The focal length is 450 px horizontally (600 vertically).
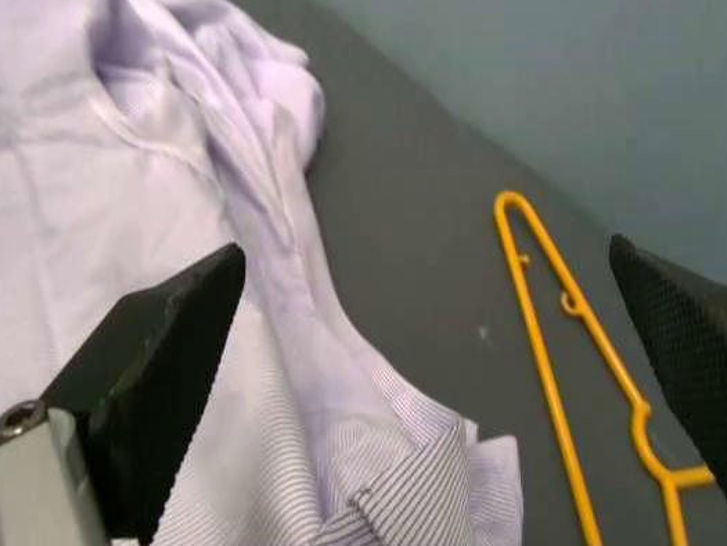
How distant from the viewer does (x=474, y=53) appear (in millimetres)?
559

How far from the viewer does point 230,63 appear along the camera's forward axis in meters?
0.447

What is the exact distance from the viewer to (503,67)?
0.548 meters

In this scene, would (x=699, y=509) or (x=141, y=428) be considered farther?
(x=699, y=509)

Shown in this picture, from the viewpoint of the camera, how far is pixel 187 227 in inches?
11.49

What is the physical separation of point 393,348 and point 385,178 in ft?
0.521

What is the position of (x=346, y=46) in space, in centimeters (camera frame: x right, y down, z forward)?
(-2.1, -22.4, 59.0)

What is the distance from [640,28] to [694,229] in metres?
0.194

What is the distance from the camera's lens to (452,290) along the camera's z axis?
16.11 inches

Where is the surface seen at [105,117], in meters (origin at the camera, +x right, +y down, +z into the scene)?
(-0.172, -0.078, 0.307)

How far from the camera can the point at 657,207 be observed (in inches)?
20.61

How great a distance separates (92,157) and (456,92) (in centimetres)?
43.6

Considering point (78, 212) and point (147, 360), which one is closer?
point (147, 360)

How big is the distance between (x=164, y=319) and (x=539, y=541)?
32.9 cm

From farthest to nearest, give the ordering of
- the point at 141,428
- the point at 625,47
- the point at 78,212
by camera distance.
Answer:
the point at 625,47
the point at 78,212
the point at 141,428

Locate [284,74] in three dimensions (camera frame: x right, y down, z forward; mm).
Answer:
(-76, -146, 442)

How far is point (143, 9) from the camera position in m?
0.357

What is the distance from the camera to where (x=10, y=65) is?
1.000 feet

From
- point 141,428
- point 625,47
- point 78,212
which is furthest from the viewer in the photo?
point 625,47

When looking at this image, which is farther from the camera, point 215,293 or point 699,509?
point 699,509

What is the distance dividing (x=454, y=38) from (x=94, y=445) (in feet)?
1.877

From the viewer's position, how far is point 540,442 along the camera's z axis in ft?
1.188

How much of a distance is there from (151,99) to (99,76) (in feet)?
0.131
